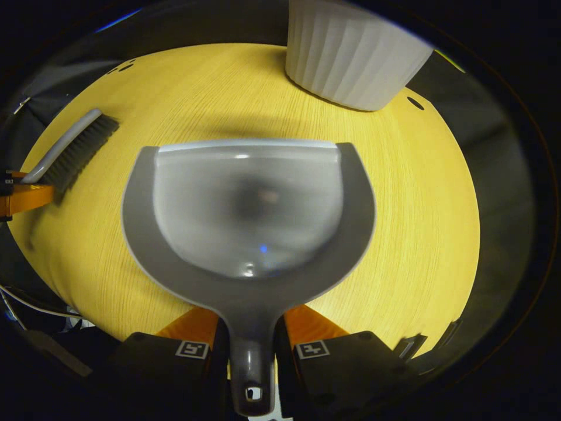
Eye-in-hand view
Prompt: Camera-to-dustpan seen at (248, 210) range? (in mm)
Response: 158

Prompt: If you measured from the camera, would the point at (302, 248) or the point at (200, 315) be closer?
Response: point at (200, 315)

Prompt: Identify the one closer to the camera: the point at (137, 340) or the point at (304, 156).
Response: point at (137, 340)

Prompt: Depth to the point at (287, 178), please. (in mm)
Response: 169

